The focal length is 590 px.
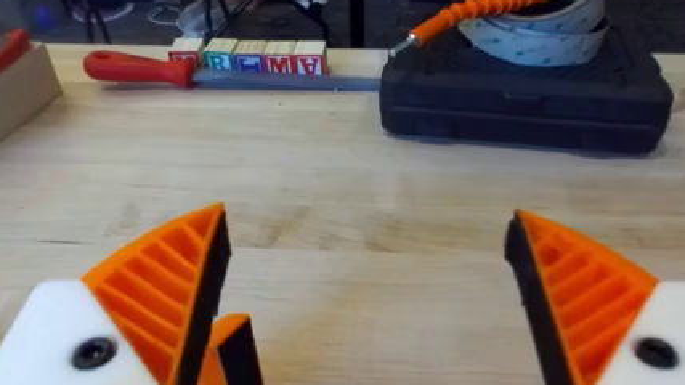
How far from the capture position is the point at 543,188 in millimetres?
451

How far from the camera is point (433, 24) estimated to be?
0.46 m

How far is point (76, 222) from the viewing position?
437 mm

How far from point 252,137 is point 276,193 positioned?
0.08 metres

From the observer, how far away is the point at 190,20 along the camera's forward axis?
2.92 metres

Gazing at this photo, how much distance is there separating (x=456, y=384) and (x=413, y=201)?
157mm

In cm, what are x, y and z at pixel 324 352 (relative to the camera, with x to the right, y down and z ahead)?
(-1.0, 9.3, 34.1)

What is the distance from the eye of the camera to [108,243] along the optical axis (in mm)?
419

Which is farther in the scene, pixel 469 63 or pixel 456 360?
pixel 469 63

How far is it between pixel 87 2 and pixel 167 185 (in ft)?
6.75

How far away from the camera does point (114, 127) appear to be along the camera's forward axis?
1.761 ft

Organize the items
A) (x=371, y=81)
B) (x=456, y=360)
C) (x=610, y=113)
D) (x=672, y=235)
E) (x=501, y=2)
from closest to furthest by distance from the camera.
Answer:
(x=456, y=360) < (x=672, y=235) < (x=610, y=113) < (x=501, y=2) < (x=371, y=81)

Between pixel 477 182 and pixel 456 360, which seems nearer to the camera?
pixel 456 360

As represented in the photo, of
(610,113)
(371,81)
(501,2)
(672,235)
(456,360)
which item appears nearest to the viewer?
(456,360)

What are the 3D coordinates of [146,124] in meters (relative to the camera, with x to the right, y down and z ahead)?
(-0.177, -0.062, 0.540)

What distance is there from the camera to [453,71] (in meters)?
0.47

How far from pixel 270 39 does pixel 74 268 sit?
8.285ft

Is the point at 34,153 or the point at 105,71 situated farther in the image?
the point at 105,71

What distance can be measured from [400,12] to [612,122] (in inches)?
108.04

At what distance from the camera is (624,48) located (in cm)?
49.1

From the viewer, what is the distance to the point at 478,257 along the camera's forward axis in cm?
39.6

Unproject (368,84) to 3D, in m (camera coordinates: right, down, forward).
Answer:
(0.026, -0.107, 0.579)

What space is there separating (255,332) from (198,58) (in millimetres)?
336
